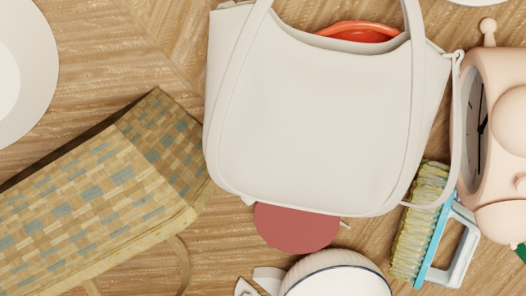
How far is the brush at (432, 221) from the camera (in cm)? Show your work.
Opposite edges: (449, 165), (409, 283)
Physical span parallel to the image plane: about 11.9 cm
Span in the image = sqrt((449 - 409)^2 + (283 - 165)^2) = 125 px
Focal length: about 750 px
Distance from the camera = focal length * physical span / span in the image = 750 * 11.9 / 125 = 71.4 cm
